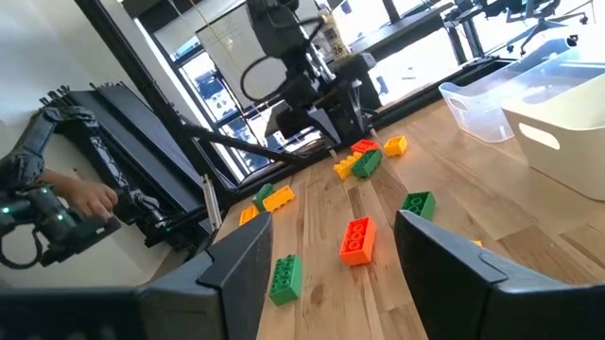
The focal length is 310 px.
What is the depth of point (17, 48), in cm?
218.0
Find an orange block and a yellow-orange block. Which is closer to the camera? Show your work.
Orange block: at (355, 248), depth ≈ 36.5 cm
Yellow-orange block: at (282, 196), depth ≈ 64.5 cm
Depths: 36.5 < 64.5
Closer: orange block
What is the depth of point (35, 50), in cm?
229.4
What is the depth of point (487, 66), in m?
0.69
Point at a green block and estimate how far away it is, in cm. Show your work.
Position in the image: (285, 293)
Edges: (283, 303), (289, 255)
Size in the image = √((289 - 283)² + (303 - 255)²) = 48 px
True size ≈ 6.3 cm
Depth = focal length · true size / size in the image = 310 · 6.3 / 48 = 40.7 cm
